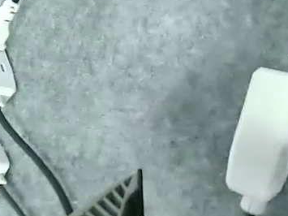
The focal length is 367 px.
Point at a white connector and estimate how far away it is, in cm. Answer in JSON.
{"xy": [270, 126], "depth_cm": 12.8}
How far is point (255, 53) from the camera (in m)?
0.150
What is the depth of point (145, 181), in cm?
17.3
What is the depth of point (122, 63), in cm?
17.8
